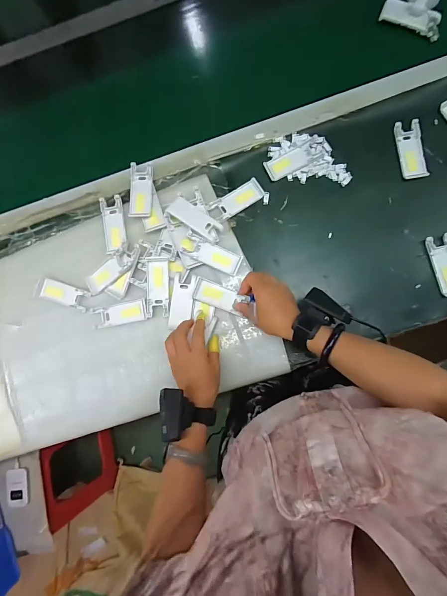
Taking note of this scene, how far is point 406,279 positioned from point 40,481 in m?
1.012

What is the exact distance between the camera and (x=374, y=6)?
0.583m

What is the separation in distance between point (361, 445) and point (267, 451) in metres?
0.093

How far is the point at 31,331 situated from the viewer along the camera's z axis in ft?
1.879

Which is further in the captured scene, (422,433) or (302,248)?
(302,248)

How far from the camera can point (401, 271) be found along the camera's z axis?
54.1 cm

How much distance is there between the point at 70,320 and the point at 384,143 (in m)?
0.650

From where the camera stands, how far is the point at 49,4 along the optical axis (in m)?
0.697

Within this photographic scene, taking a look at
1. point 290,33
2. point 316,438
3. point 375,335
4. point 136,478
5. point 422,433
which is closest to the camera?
point 422,433

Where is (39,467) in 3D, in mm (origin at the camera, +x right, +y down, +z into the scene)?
(-498, 458, 844)

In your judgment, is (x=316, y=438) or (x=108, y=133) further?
(x=108, y=133)

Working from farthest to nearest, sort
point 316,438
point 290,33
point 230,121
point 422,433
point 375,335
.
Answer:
point 230,121, point 290,33, point 375,335, point 316,438, point 422,433

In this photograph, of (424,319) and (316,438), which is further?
(424,319)

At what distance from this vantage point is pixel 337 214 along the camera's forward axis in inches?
22.22

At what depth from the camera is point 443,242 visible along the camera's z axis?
53.2 centimetres

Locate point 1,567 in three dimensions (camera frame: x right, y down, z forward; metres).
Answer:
(-0.546, 0.665, 0.769)

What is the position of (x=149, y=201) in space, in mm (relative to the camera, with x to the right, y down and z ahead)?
(-135, -176, 567)

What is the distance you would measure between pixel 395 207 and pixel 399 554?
51.6 centimetres

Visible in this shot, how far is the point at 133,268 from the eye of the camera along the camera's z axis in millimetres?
552

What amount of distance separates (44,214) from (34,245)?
62 mm

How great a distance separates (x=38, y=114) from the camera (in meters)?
0.661

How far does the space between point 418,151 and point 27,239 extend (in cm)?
73.8

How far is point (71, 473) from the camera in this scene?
1.150 meters
